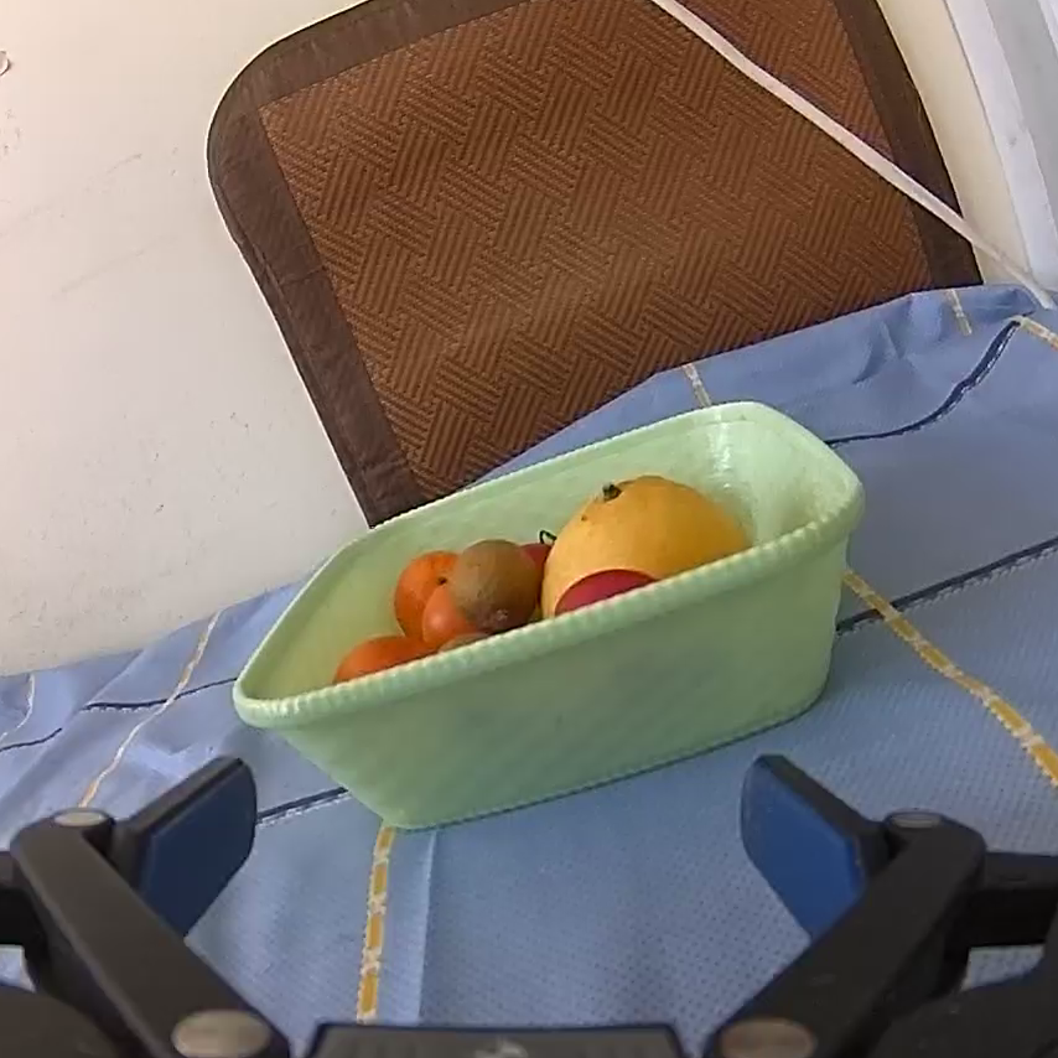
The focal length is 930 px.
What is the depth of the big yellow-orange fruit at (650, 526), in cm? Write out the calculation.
Real size ≈ 5.0 cm
Edge pixels: (546, 561), (718, 505)
Size in the image = √((718 − 546)² + (561 − 505)²) = 181 px
Depth = focal length × real size / size in the image = 930 × 5.0 / 181 = 25.7 cm
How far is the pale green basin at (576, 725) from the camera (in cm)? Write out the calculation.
Real size ≈ 15.0 cm
Edge pixels: (275, 734), (860, 520)
Size in the image = √((860 − 275)² + (734 − 520)²) = 623 px
Depth = focal length × real size / size in the image = 930 × 15.0 / 623 = 22.4 cm
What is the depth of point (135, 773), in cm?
35.9
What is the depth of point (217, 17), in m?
0.447
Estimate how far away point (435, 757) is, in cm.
22.4
